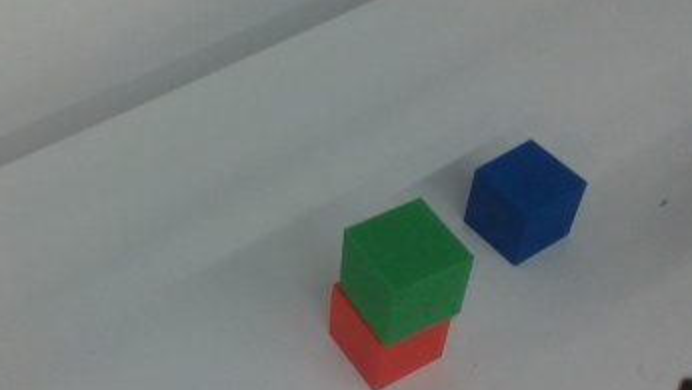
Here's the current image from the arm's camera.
Along the camera's viewing axis, point (479, 143) is sixty-six centimetres out.
The distance between the lens and point (445, 251) is forty-seven centimetres.
Measured from the camera, point (325, 357) is fifty-three centimetres away.
From point (467, 25) to point (29, 337) it is forty-three centimetres.
The Euclidean distance from point (91, 183) to point (325, 357) measures twenty-two centimetres.
Point (445, 251) lies at a distance from point (279, 63) of about thirty-one centimetres.
The distance from the camera to point (279, 63) is seventy-two centimetres.
